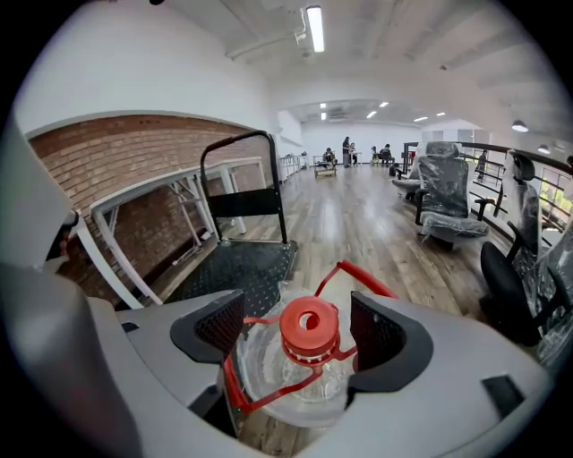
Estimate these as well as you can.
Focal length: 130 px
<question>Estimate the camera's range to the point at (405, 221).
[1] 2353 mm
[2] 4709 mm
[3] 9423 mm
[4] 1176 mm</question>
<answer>[4]</answer>
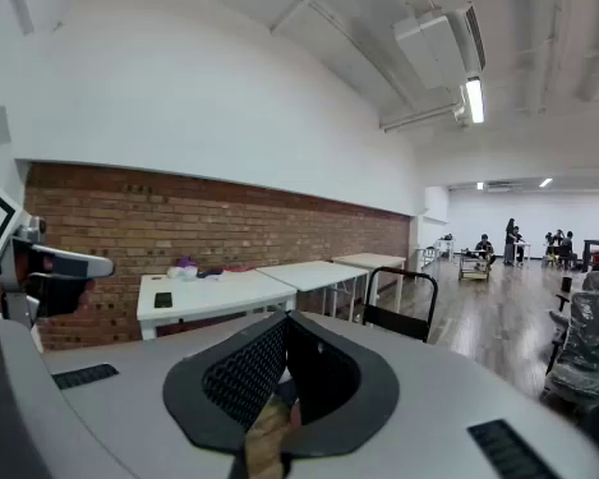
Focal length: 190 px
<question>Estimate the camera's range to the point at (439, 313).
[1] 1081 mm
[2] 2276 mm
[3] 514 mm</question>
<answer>[2]</answer>
